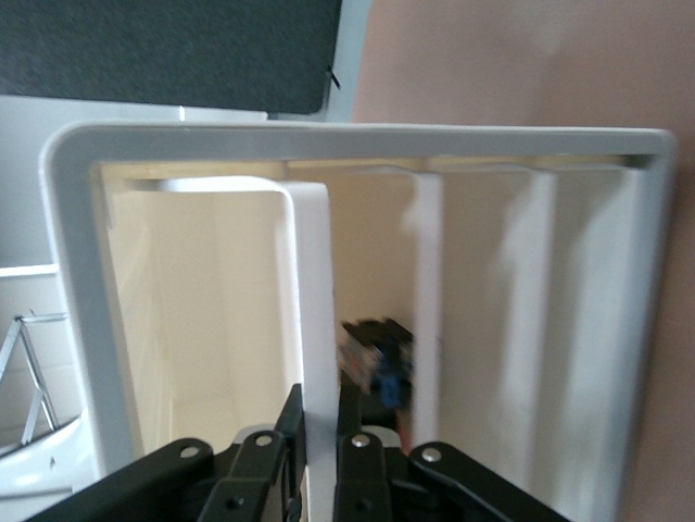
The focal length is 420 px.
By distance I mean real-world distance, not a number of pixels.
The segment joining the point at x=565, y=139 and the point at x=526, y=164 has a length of 2.0 cm.
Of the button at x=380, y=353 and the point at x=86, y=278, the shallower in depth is the point at x=86, y=278.
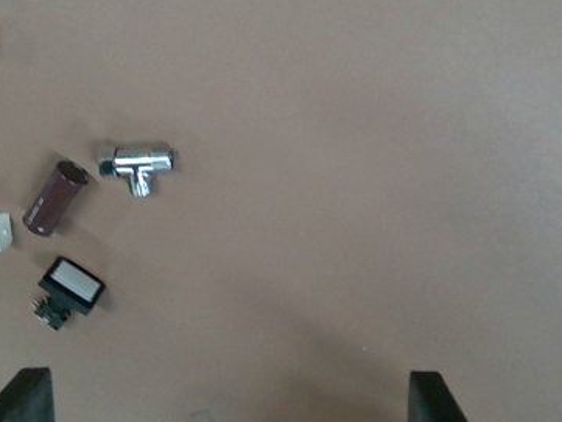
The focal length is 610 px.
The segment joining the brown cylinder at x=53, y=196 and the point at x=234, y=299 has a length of 17.9 cm.
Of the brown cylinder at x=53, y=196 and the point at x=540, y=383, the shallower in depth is the brown cylinder at x=53, y=196.
